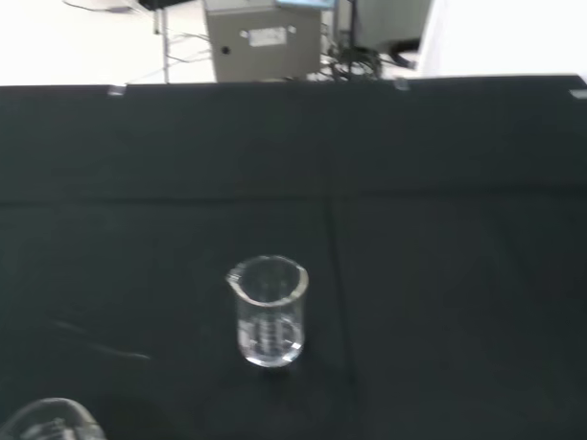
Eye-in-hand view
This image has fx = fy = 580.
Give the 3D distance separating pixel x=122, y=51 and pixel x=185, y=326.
212.0 cm.
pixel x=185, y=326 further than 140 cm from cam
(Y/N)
N.
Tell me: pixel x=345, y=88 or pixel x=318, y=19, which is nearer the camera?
Pixel x=345, y=88.
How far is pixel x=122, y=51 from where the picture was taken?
248.7 cm.
